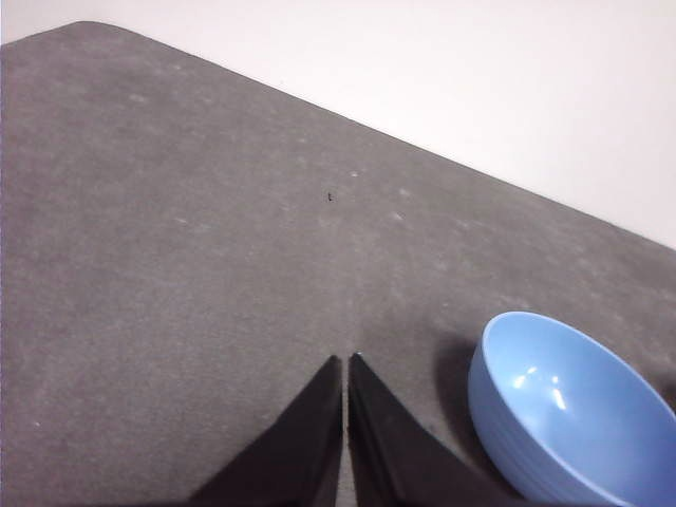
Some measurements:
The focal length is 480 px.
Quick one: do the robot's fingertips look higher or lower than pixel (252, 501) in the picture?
Higher
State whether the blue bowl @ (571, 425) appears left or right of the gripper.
Right
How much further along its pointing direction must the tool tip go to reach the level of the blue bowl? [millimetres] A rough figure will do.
161 mm
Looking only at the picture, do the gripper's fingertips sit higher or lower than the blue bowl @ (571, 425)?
Higher
